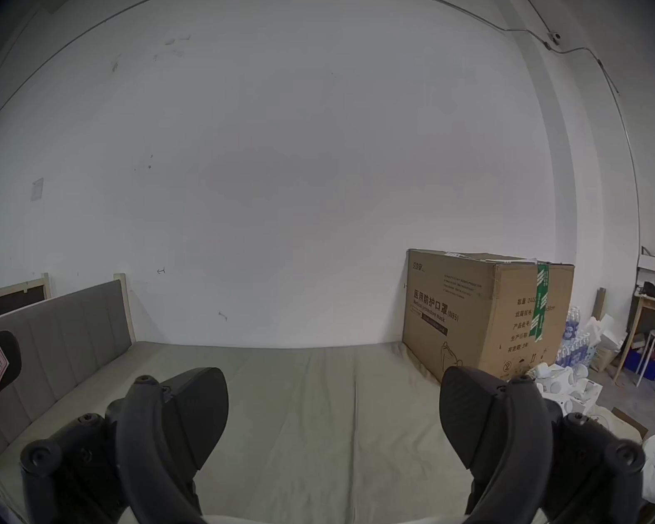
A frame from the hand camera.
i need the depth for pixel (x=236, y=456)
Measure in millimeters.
438 millimeters.
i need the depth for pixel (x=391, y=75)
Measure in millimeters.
1023 millimeters.
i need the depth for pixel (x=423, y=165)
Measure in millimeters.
1102 millimeters.
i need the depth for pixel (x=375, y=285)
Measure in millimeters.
1146 millimeters.
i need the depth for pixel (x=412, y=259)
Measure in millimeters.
1124 millimeters.
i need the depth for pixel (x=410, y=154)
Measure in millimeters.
1088 millimeters.
